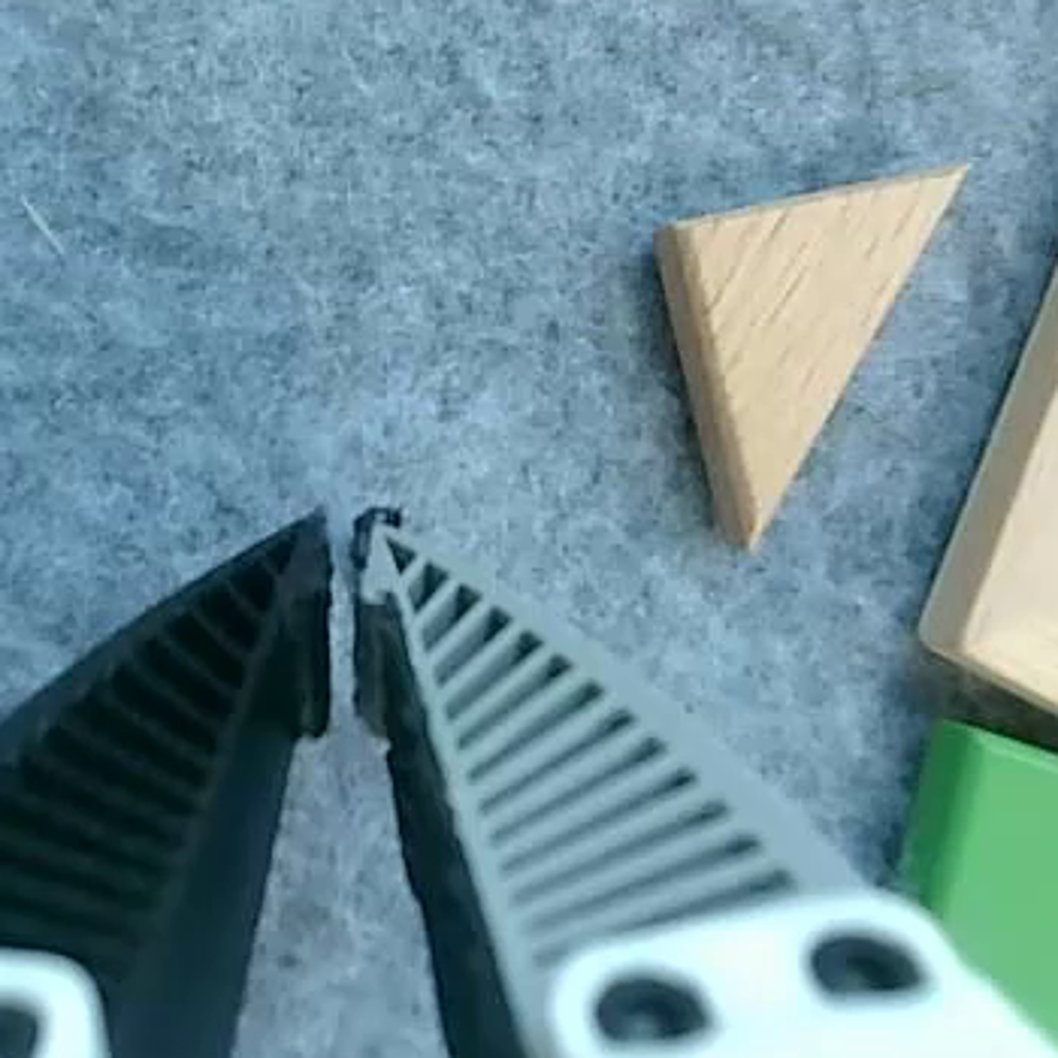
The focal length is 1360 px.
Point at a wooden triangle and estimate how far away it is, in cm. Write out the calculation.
Location: (784, 288)
Opposite edges: (659, 245), (858, 358)
Size in the image = √((858 - 659)² + (358 - 245)²) = 229 px
Real size ≈ 2.4 cm
Depth = focal length · real size / size in the image = 1360 · 2.4 / 229 = 14.3 cm
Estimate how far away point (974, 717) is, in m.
0.15
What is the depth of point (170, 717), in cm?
10.0
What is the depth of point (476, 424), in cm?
14.1
